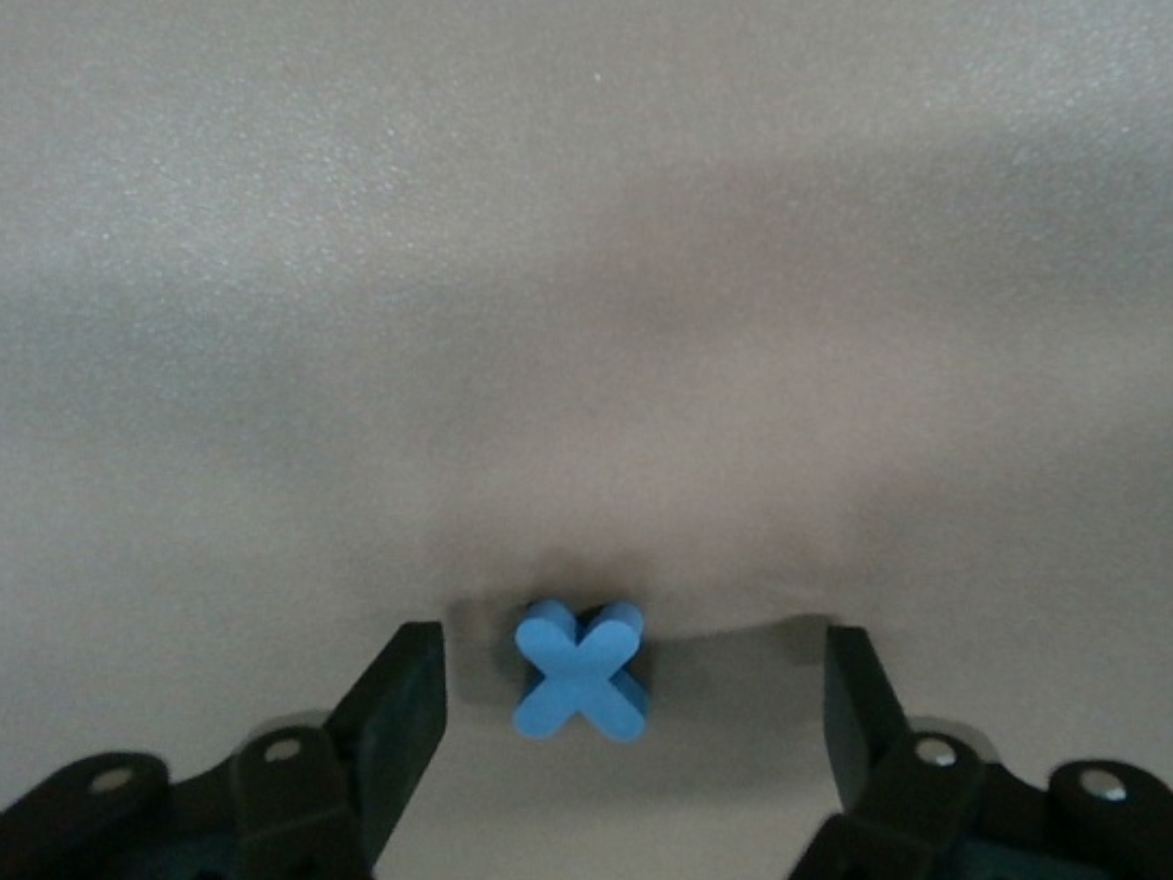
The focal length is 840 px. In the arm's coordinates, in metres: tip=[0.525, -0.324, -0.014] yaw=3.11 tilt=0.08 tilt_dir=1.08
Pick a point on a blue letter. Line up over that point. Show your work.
Blue letter: pixel (577, 668)
Going straight down, the gripper lands at: (632, 688)
Error right in the picture ≈ -0.008 m
Error up in the picture ≈ 0.011 m
Picture right, in the arm's axes = (cos(yaw), sin(yaw)) = (cos(3.11), sin(3.11)) = (-1.000, 0.032)
Picture up, in the arm's axes = (-sin(yaw), cos(yaw)) = (-0.032, -1.000)
Move = error right × picture right + error up × picture up = -0.008 × (-1.000, 0.032) + 0.011 × (-0.032, -1.000) = (0.008, -0.011) m
New position = tip + move = (0.525, -0.324) + (0.008, -0.011) = (0.533, -0.335) m
Distance to move = √(0.008² + (-0.011)²) = 0.014 m
Lined up to begin with (within 0.02 m)? 0.014 < 0.02, so yes
